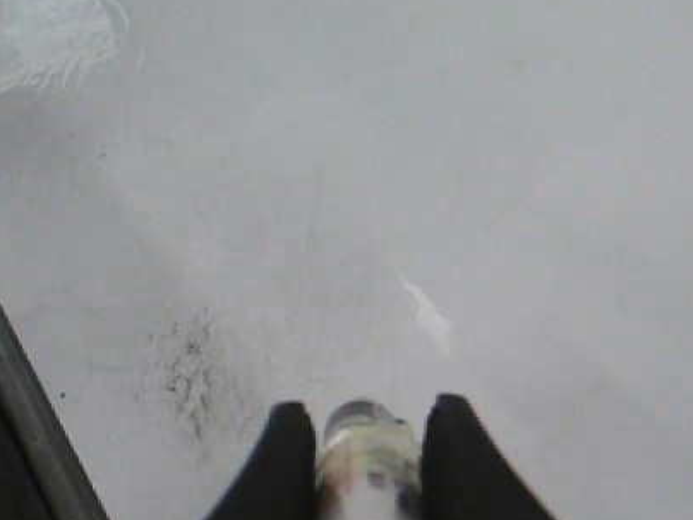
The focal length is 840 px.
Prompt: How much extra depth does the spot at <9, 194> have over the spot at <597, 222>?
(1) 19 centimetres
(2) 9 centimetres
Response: 1

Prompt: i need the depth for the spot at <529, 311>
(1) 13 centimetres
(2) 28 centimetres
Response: 2

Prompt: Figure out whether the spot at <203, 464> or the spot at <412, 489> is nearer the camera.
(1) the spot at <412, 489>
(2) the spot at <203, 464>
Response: 1

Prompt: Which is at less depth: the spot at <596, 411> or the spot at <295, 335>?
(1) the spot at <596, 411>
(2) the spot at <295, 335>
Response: 1

